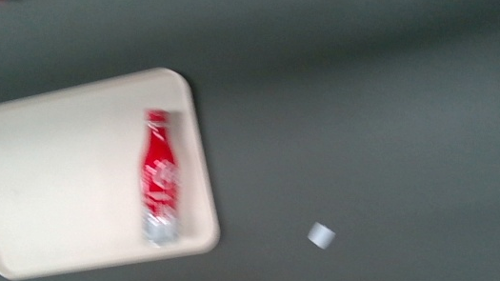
Is the bottle small enough across to fit a 0.092m opening? Answer in JSON.
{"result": true}
What is the true length of the bottle, not its size in pixels? I need it in m. Answer in JSON.
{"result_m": 0.196}
